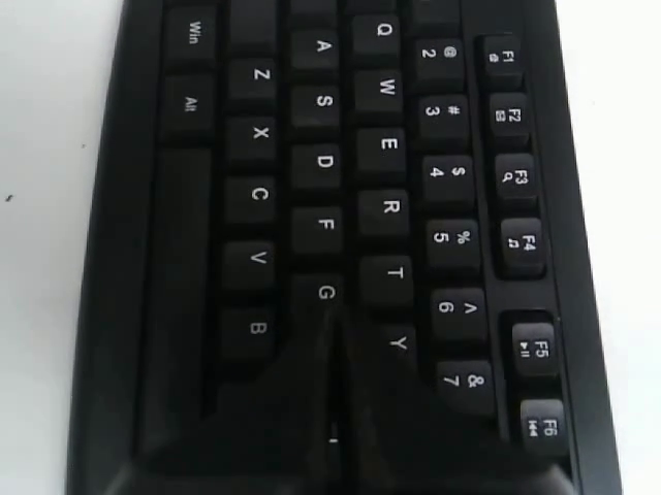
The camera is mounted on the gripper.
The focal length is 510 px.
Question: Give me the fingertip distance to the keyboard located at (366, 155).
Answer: 6cm

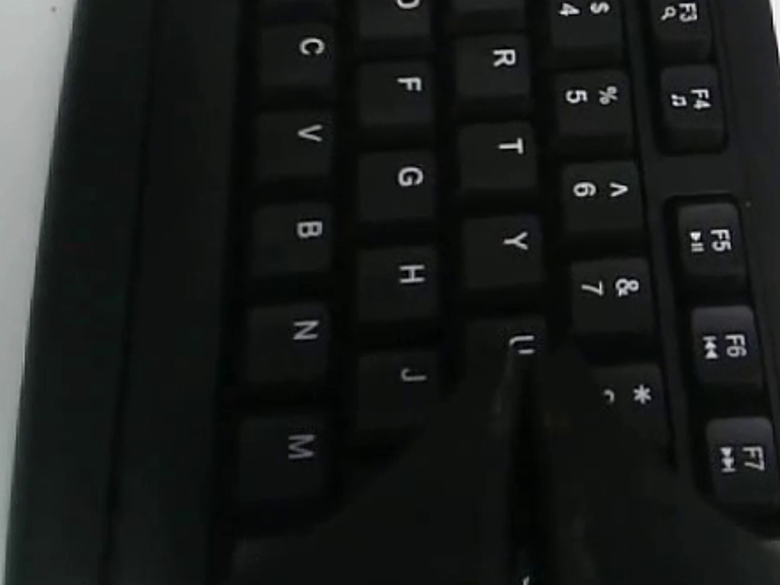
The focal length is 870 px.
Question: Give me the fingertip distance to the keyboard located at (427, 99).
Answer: 8cm

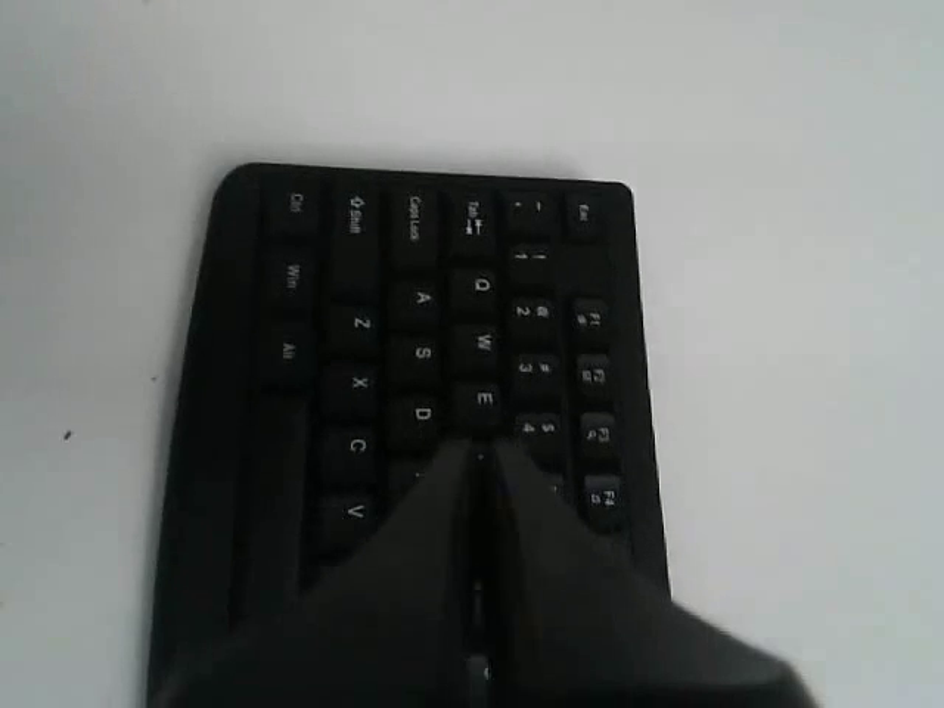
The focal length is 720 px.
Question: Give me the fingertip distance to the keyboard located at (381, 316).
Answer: 12cm

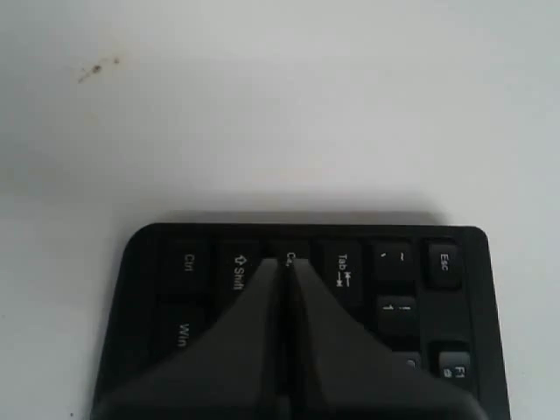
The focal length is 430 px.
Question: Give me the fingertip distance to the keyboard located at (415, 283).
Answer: 6cm

